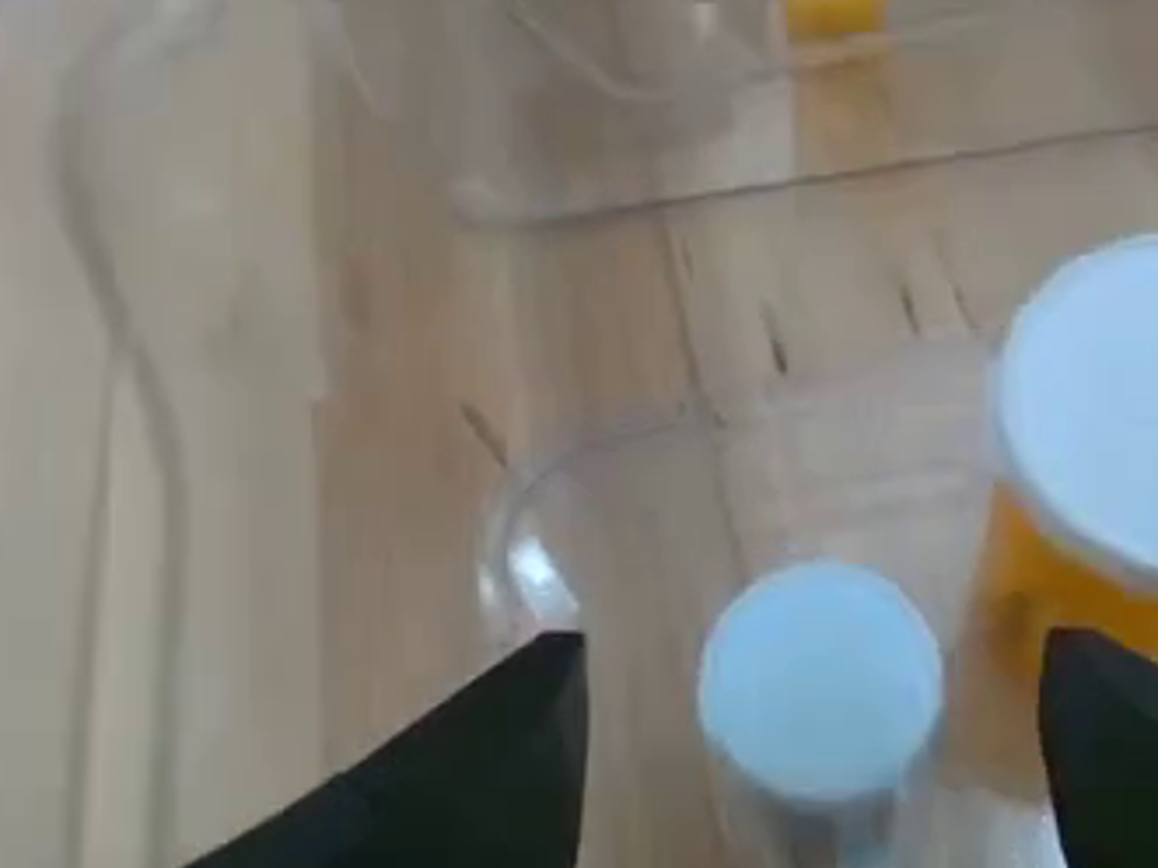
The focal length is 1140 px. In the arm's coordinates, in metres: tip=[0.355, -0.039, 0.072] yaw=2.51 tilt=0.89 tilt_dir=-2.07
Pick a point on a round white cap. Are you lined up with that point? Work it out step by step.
Round white cap: pixel (820, 670)
Spot straight below the gripper: (810, 750)
Gap right in the picture ≈ 0.002 m
Gap up in the picture ≈ 0.010 m
Picture right, in the arm's axes = (cos(yaw), sin(yaw)) = (cos(2.51), sin(2.51)) = (-0.807, 0.590)
Picture up, in the arm's axes = (-sin(yaw), cos(yaw)) = (-0.590, -0.807)
Move = gap right × picture right + gap up × picture up = 0.002 × (-0.807, 0.590) + 0.010 × (-0.590, -0.807) = (-0.008, -0.007) m
Goal = tip + move = (0.355, -0.039) + (-0.008, -0.007) = (0.347, -0.046) m
Distance to move = √((-0.008)² + (-0.007)²) = 0.011 m
Lined up (within 0.02 m)? 0.011 < 0.02, so yes
